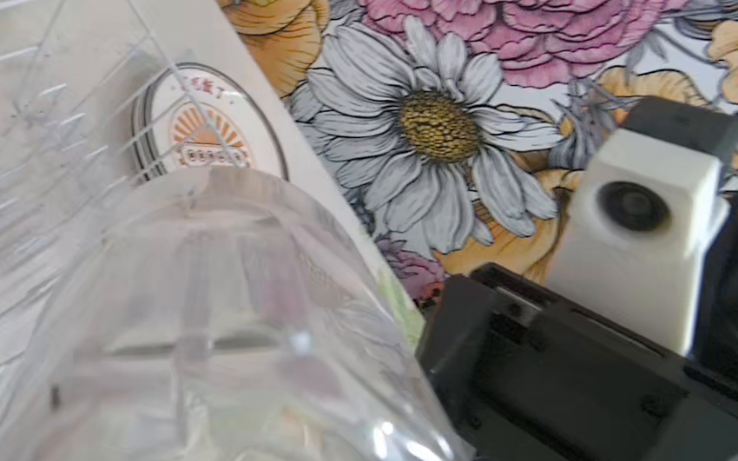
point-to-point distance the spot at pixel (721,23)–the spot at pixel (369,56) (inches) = 14
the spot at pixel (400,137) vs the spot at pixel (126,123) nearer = spot at pixel (126,123)
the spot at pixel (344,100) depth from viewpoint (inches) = 31
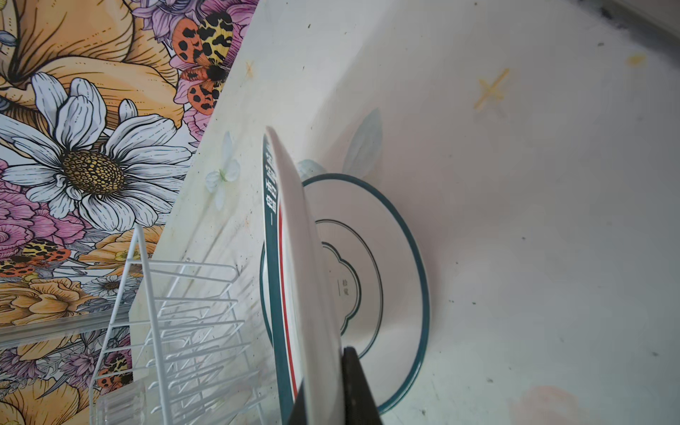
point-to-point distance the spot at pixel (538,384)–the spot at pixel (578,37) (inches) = 6
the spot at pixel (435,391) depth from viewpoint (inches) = 6
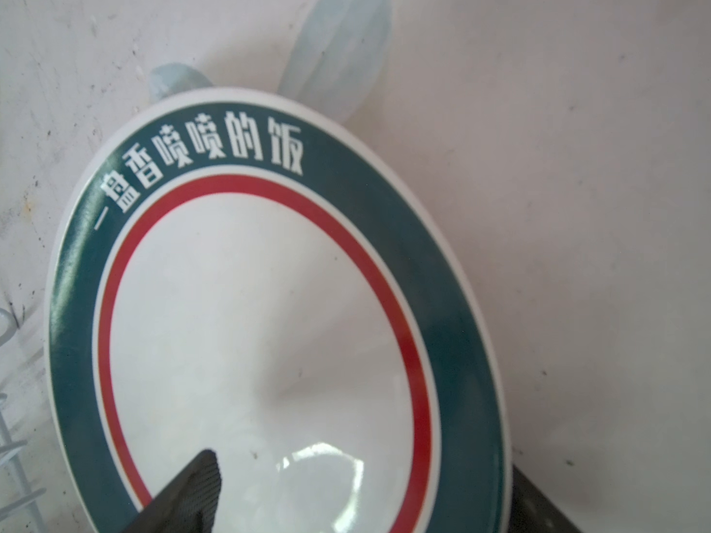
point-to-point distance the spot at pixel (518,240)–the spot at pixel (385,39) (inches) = 3
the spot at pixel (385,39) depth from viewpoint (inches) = 4
